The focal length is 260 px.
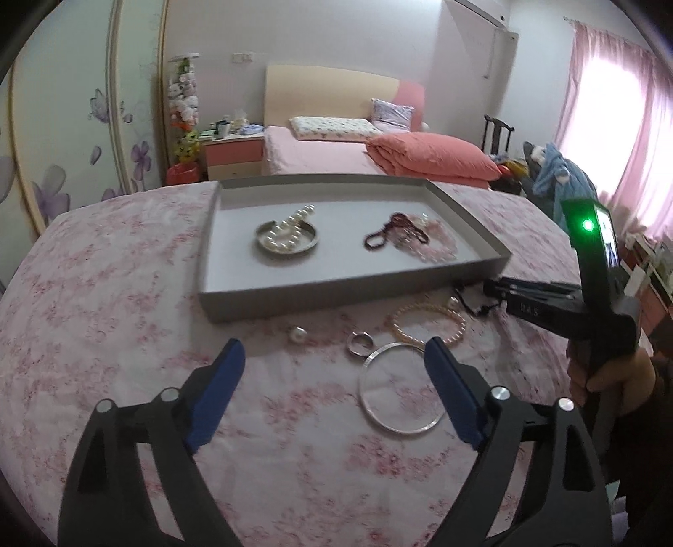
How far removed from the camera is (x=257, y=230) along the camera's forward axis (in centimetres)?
26.0

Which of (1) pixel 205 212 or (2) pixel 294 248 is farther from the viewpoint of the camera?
(1) pixel 205 212

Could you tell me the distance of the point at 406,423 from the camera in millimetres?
146

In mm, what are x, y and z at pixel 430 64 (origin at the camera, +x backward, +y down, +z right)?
(-1786, -2074, 932)

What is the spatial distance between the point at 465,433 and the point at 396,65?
8.726 ft

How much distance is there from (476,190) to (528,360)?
45.4 centimetres

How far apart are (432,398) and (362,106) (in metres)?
2.371

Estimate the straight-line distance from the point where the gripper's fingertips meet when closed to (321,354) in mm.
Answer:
56

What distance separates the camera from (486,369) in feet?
0.593

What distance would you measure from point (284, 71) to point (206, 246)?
6.950 ft

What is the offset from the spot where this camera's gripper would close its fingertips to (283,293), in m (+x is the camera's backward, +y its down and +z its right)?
(-0.052, -0.021, -0.037)

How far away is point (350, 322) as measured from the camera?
8.07 inches

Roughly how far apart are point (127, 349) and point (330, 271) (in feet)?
0.648

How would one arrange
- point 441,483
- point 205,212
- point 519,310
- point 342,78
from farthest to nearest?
point 342,78 > point 205,212 > point 519,310 > point 441,483

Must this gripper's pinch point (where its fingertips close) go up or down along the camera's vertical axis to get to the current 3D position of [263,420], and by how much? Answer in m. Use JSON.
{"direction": "down", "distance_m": 0.056}

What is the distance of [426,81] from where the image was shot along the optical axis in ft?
6.310

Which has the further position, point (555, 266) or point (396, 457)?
point (555, 266)

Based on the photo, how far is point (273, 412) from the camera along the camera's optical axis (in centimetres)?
14.4

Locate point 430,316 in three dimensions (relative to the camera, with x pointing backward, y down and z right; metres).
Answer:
(-0.220, 0.037, 0.085)

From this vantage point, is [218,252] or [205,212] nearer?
[218,252]

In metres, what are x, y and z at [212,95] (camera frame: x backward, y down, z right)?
(-1.548, -1.450, -0.996)

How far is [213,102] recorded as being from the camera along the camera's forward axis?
5.225 feet

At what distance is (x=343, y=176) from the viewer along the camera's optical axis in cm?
35.4

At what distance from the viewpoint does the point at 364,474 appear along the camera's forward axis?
12.0 centimetres

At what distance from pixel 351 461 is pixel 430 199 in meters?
0.381

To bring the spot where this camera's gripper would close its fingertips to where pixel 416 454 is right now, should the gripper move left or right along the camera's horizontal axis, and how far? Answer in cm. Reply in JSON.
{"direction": "right", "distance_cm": 5.2}

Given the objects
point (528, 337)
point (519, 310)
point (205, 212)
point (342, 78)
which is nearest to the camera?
point (519, 310)
